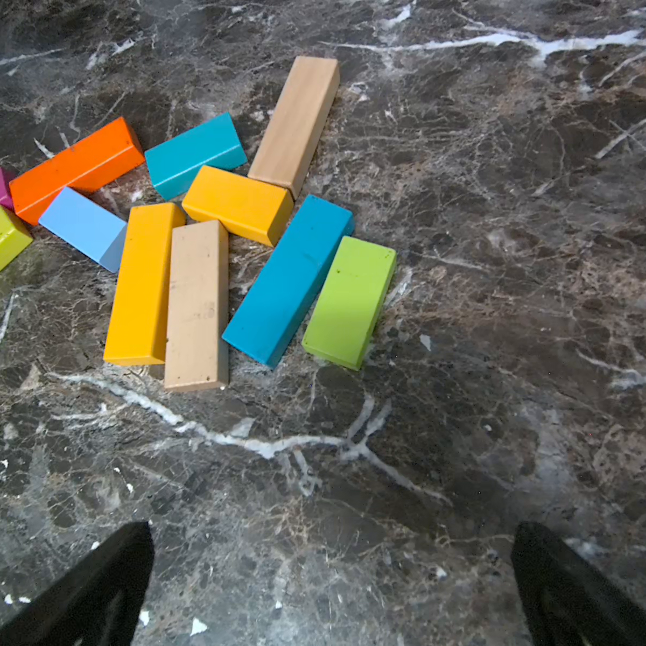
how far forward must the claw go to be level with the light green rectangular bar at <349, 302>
10.7 centimeters
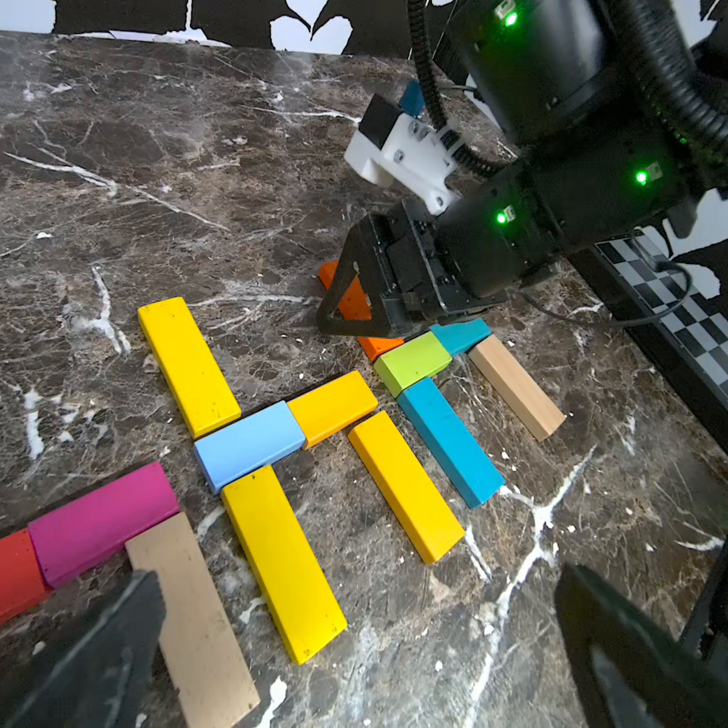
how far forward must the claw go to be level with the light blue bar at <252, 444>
13.2 centimeters
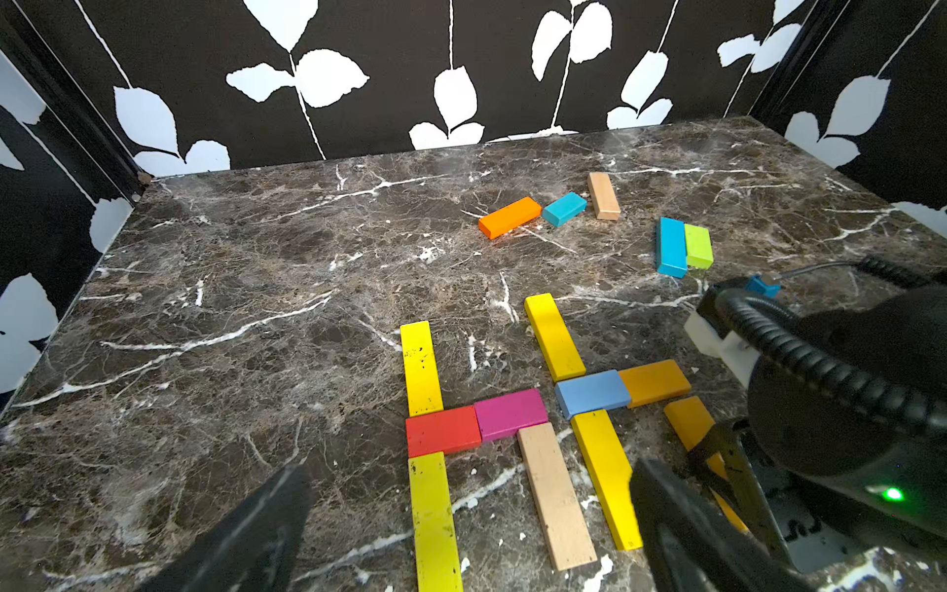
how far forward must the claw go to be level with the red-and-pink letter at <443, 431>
13.3 centimeters
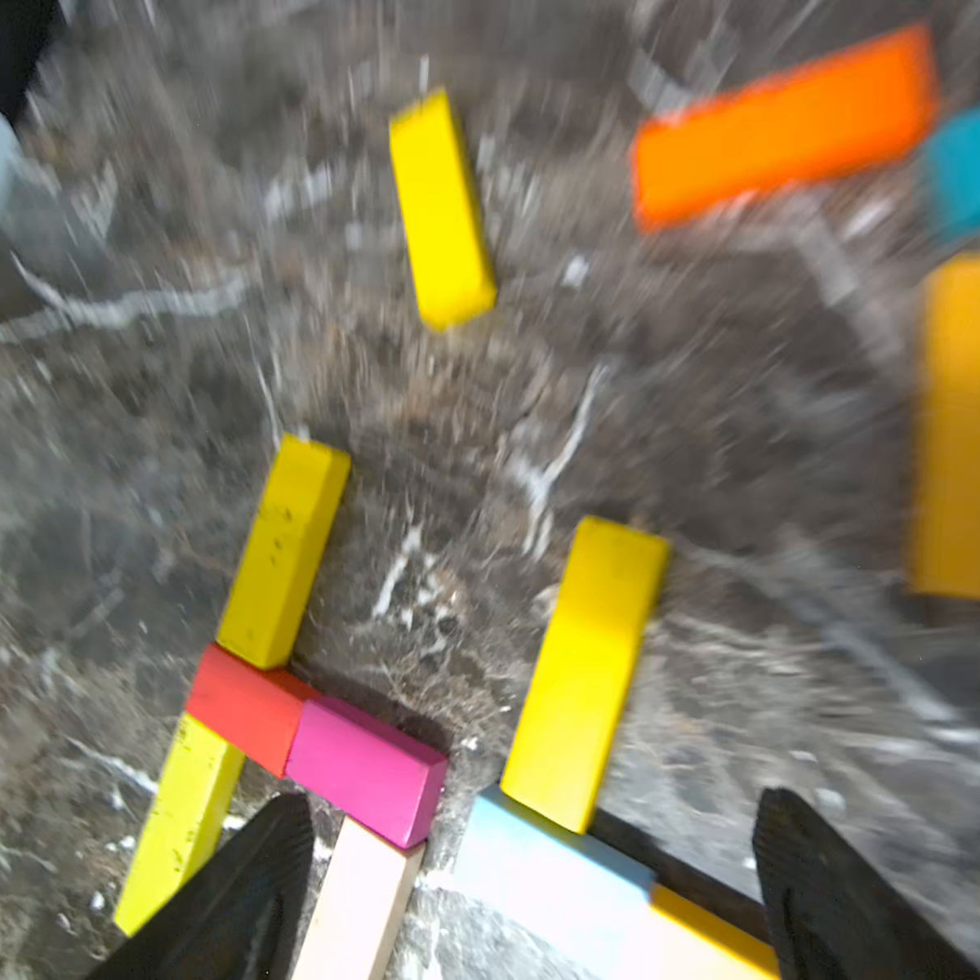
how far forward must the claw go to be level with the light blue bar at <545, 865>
4.7 centimeters
